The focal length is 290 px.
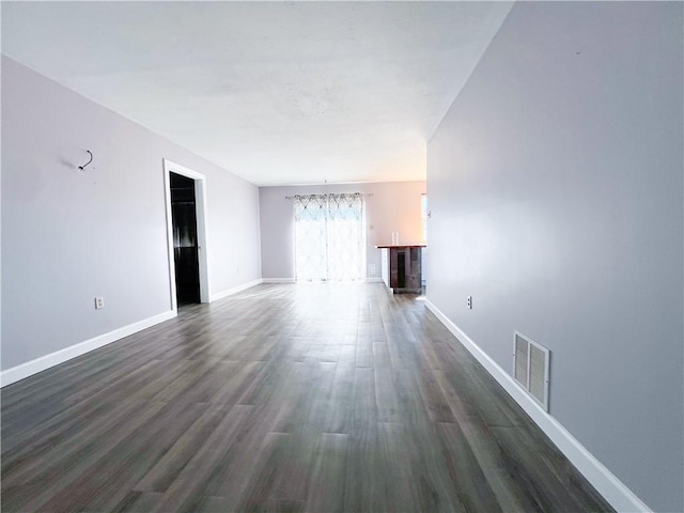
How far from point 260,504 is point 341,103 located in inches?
126

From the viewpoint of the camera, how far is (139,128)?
11.5ft

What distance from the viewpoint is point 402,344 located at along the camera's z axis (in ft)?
9.12

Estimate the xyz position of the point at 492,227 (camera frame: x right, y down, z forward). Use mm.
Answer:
(1084, -212, 2096)

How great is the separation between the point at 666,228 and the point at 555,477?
1052 mm

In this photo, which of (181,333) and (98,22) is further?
(181,333)

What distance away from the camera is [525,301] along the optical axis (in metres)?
1.67

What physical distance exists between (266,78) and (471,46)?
1657mm

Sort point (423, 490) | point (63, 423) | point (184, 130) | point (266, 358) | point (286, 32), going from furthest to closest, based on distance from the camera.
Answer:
point (184, 130), point (266, 358), point (286, 32), point (63, 423), point (423, 490)

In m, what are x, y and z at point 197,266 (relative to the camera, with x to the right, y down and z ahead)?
(-2.65, 0.19, 5.32)

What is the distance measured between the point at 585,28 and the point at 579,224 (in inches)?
30.7

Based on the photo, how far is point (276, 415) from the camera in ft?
5.51

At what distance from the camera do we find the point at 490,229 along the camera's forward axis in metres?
2.13

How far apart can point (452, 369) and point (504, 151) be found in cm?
160

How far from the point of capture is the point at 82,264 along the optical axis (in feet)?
8.96

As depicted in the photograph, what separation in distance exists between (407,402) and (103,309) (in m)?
3.09

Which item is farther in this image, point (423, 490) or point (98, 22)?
point (98, 22)

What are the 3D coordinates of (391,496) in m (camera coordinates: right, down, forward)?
(0.19, 0.93, 1.12)

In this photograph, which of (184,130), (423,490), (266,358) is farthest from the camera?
(184,130)

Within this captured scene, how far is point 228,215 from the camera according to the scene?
19.4 ft

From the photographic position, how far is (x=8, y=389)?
2043 millimetres

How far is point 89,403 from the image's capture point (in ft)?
6.11

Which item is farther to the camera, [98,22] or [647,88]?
[98,22]
